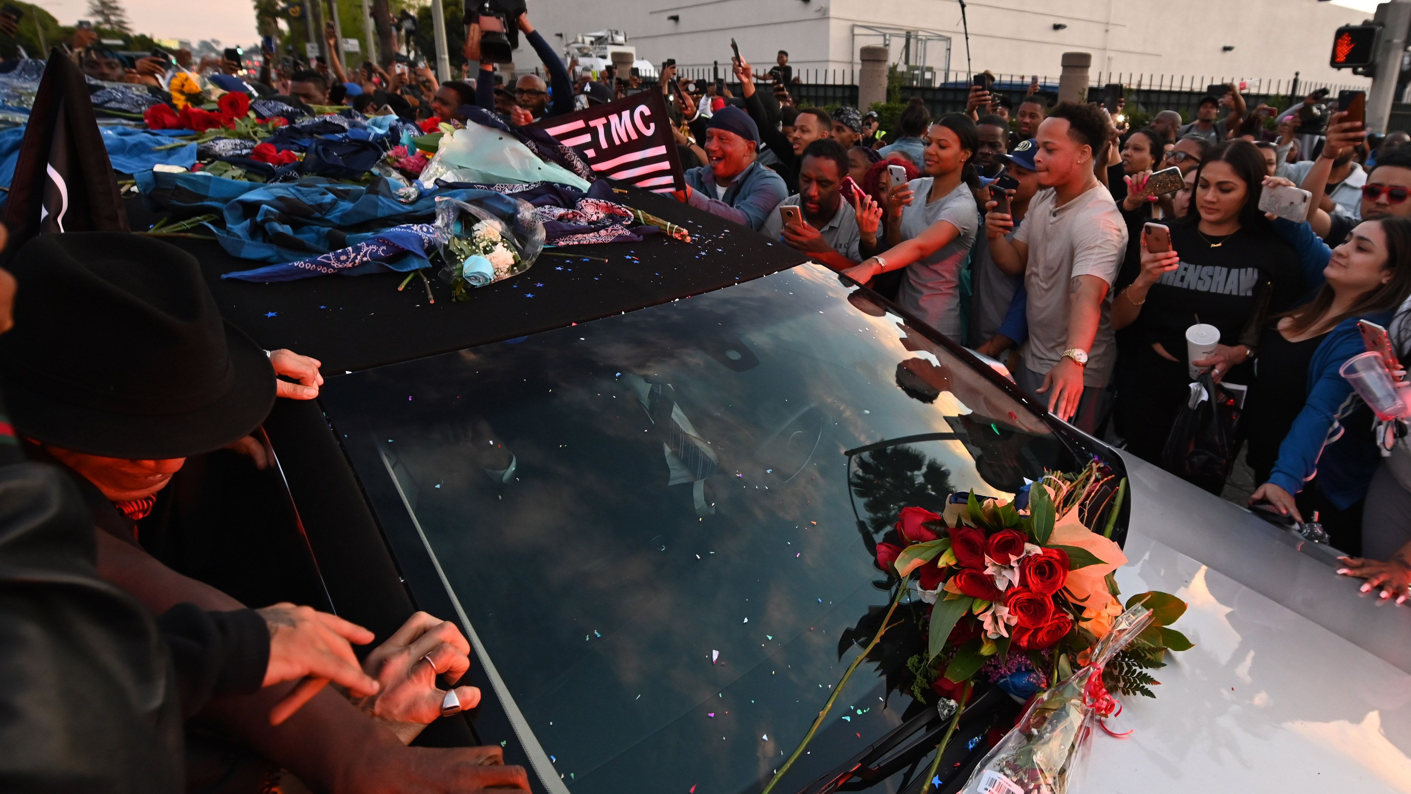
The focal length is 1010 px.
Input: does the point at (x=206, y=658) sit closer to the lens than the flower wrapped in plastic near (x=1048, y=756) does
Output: yes
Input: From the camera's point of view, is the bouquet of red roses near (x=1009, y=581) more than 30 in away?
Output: yes
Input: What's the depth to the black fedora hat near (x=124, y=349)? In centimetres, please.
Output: about 108.2 cm
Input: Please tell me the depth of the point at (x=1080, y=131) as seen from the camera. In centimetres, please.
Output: about 275.4 cm
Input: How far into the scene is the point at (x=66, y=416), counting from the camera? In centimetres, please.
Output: about 107.2 cm
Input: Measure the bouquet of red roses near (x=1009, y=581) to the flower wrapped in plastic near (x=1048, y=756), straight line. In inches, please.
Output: about 8.7 in
